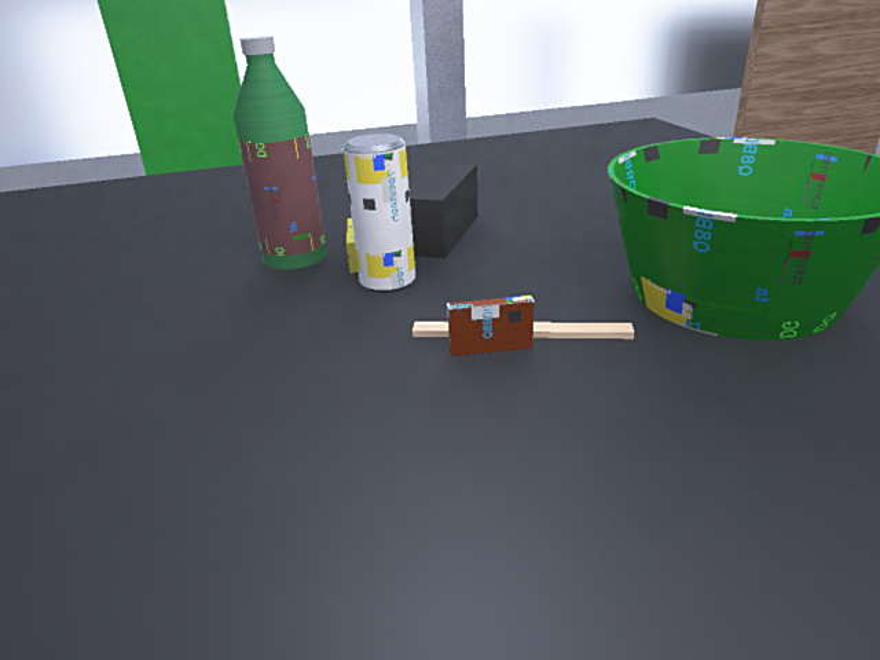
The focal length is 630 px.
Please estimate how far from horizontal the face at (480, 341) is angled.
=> 90 degrees
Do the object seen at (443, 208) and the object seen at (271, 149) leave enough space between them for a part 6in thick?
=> No
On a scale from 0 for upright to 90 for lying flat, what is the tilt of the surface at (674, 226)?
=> 16 degrees
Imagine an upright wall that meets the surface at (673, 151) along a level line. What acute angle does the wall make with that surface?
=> 15 degrees
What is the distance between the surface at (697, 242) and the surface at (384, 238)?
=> 10in
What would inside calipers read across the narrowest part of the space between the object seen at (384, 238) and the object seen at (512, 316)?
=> 5in
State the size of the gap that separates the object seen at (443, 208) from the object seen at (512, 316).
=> 7in
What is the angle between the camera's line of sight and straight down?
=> 60 degrees
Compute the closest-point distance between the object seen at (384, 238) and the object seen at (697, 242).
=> 7in
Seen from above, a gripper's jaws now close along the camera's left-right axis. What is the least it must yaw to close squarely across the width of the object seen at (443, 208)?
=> 19 degrees
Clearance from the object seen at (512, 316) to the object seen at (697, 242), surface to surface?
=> 4in
